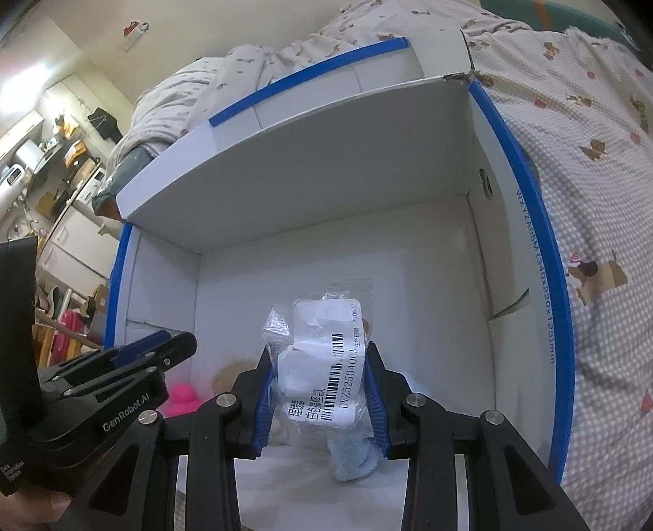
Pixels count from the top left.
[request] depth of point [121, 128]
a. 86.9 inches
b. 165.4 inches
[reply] a
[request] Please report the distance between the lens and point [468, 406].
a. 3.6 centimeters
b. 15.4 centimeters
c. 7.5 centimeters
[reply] b
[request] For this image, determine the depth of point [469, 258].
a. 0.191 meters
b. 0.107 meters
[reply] a
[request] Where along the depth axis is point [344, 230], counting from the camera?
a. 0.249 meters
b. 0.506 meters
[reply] a
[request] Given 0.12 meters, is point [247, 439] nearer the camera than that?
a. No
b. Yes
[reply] b
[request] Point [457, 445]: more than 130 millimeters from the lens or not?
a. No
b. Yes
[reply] a
